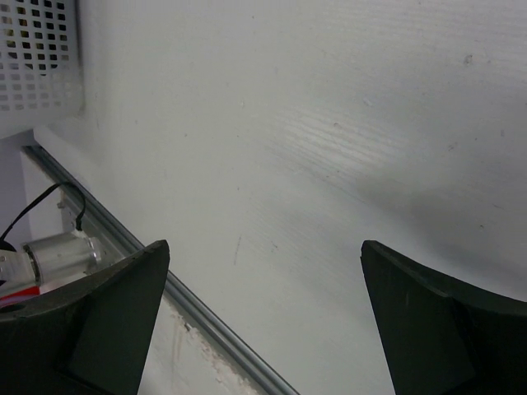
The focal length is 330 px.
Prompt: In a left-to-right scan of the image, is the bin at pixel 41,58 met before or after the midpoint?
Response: before

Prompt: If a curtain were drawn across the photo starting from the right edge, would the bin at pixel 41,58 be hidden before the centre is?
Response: no

